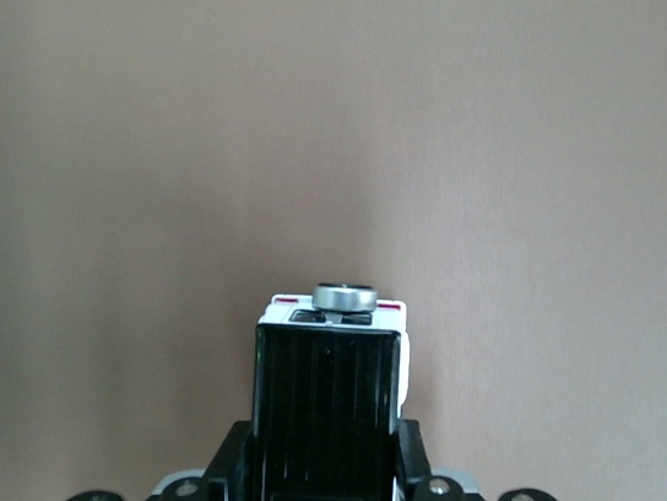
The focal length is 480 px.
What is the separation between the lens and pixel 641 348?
0.175m

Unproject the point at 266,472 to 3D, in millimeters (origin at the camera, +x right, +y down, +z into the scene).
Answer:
(-19, 62, 132)

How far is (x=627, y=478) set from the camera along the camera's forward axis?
0.570ft

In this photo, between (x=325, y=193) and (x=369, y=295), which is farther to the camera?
(x=325, y=193)

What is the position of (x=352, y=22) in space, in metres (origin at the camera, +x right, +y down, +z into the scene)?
(0.008, -0.088, 0.187)

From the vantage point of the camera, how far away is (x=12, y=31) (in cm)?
19.5

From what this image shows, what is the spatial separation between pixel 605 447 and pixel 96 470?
0.651 feet

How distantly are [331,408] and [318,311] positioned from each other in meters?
0.030

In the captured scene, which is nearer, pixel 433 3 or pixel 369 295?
pixel 369 295

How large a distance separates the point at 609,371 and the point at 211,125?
7.13 inches

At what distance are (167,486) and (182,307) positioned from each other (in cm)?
8.1

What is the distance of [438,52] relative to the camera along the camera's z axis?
0.604 ft

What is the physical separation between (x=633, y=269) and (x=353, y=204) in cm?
11.0

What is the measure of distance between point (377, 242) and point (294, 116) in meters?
0.058

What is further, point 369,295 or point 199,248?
point 199,248

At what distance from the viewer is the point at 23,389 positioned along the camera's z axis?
0.190 m

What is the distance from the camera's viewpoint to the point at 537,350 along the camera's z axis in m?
0.178

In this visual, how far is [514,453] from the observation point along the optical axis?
0.177 meters

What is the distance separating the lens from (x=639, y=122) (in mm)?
178

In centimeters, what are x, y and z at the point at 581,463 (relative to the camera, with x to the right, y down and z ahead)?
(9.6, 8.2, 17.5)

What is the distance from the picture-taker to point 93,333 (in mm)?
189
